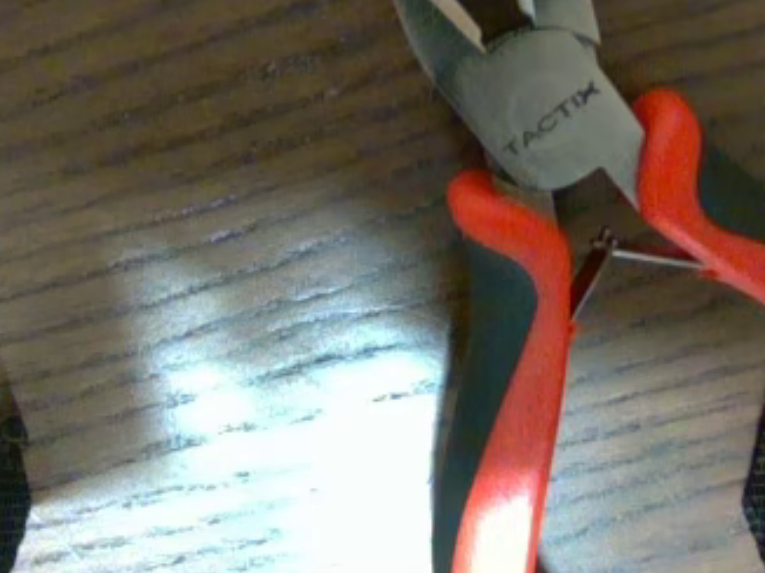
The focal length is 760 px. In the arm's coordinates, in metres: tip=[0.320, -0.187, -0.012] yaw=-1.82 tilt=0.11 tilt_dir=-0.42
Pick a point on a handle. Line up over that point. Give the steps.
Handle: pixel (505, 419)
Spot straight below the gripper: (378, 480)
Gap right in the picture ≈ 0.014 m
Gap up in the picture ≈ 0.015 m
Picture right, in the arm's axes = (cos(yaw), sin(yaw)) = (cos(-1.82), sin(-1.82)) = (-0.247, -0.969)
Picture up, in the arm's axes = (-sin(yaw), cos(yaw)) = (0.969, -0.247)
Move = gap right × picture right + gap up × picture up = 0.014 × (-0.247, -0.969) + 0.015 × (0.969, -0.247) = (0.011, -0.017) m
New position = tip + move = (0.320, -0.187) + (0.011, -0.017) = (0.331, -0.204) m
Distance to move = √(0.011² + (-0.017)²) = 0.02025 m
Lined up before the move (within 0.02 m)? 0.02025 ≥ 0.02, so no
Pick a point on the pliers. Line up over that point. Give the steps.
Pliers: pixel (524, 85)
Spot straight below the gripper: (378, 480)
Gap right in the picture ≈ 0.014 m
Gap up in the picture ≈ 0.051 m
Picture right, in the arm's axes = (cos(yaw), sin(yaw)) = (cos(-1.82), sin(-1.82)) = (-0.247, -0.969)
Picture up, in the arm's axes = (-sin(yaw), cos(yaw)) = (0.969, -0.247)
Move = gap right × picture right + gap up × picture up = 0.014 × (-0.247, -0.969) + 0.051 × (0.969, -0.247) = (0.046, -0.026) m
New position = tip + move = (0.320, -0.187) + (0.046, -0.026) = (0.366, -0.213) m
Distance to move = √(0.046² + (-0.026)²) = 0.053 m
Lined up before the move (within 0.02 m)? 0.053 ≥ 0.02, so no
